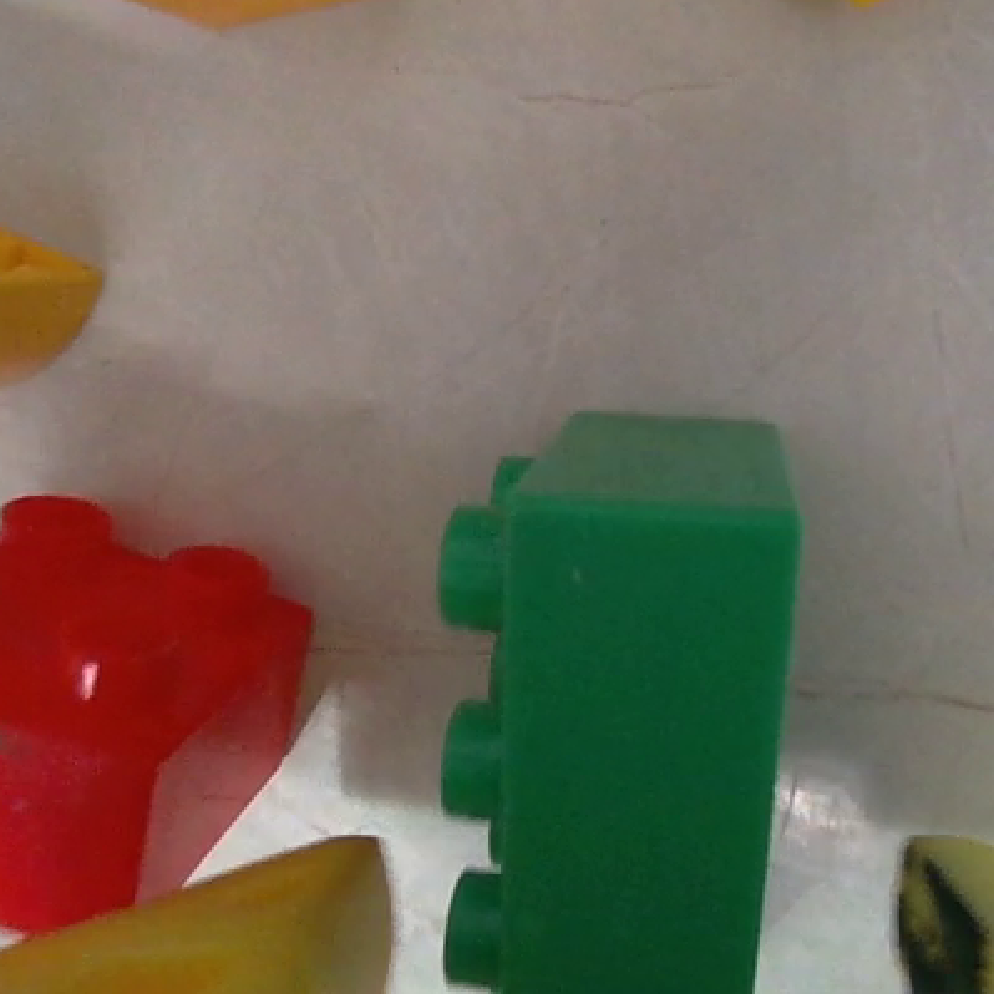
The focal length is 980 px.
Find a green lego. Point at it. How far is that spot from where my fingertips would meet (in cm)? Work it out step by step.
Where the fingertips would meet: pixel (644, 887), depth ≈ 9.3 cm
Green lego: pixel (626, 564), depth ≈ 6.3 cm
Ahead = object depth - fingertip depth = 6.3 - 9.3 = -3.0 cm
Right of the fingertips ≈ -0.2 cm
Down from the fingertips ≈ -3.2 cm
Straight-line distance = √(ahead² + right² + down²) = √((-3.0)² + (-0.2)² + (-3.2)²) = 4.4 cm
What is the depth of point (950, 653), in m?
0.096
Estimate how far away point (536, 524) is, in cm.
6.3
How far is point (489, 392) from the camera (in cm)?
9.3
